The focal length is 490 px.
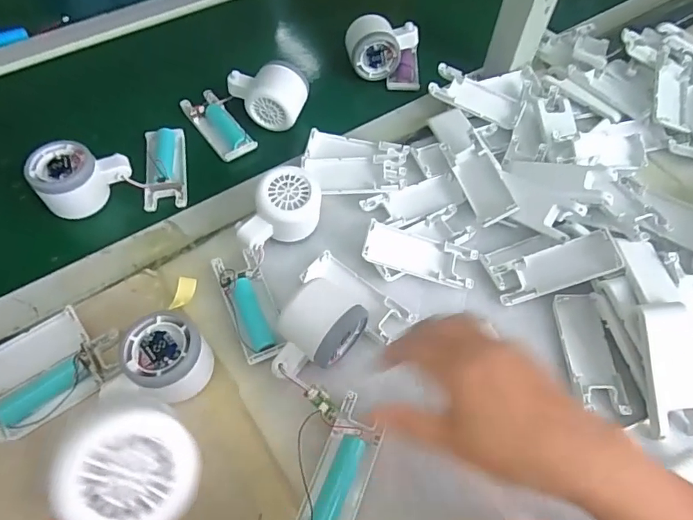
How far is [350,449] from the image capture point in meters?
0.362

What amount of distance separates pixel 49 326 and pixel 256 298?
174 millimetres

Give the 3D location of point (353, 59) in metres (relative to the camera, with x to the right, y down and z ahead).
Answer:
(0.009, -0.235, 0.577)

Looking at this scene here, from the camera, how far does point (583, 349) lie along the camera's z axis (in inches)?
16.58

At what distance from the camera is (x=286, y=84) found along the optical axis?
1.742 ft

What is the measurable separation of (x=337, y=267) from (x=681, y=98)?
1.437 feet

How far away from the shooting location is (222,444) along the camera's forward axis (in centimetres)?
37.7

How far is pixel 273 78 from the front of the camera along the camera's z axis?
1.740 ft

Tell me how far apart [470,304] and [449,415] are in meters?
0.191

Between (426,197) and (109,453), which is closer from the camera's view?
(109,453)

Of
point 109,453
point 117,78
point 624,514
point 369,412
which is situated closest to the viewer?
point 109,453

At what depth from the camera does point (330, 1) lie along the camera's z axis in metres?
0.725

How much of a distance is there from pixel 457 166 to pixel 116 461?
0.400 meters

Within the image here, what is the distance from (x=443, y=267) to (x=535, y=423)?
21.0 cm

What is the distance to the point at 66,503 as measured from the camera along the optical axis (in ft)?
0.668

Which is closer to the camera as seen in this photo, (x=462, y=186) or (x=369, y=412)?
(x=369, y=412)

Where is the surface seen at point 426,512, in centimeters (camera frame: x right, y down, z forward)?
(5.8, 18.4, 35.8)

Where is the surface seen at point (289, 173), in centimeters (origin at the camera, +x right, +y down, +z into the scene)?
(-5.1, -7.8, 44.3)

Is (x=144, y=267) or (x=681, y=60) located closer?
(x=144, y=267)

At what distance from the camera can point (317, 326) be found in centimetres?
38.4

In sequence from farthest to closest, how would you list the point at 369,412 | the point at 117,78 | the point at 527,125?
the point at 117,78 > the point at 527,125 > the point at 369,412

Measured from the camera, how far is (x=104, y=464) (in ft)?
0.691

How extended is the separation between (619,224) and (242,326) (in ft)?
1.129
